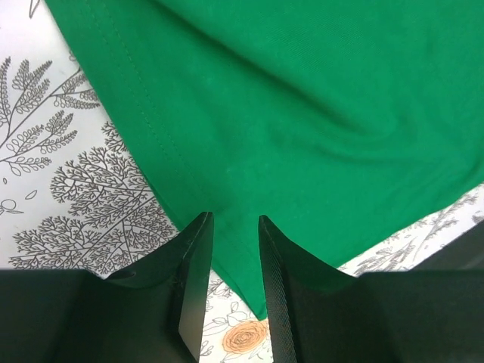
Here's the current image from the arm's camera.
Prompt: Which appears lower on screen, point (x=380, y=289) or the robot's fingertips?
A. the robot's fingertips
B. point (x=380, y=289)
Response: B

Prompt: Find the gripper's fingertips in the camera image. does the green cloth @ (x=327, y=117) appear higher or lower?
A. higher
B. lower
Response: A

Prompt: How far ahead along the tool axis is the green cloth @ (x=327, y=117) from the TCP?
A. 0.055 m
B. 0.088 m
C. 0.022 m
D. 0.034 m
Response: A

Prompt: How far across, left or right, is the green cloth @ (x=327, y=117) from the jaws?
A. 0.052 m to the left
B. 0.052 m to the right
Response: B

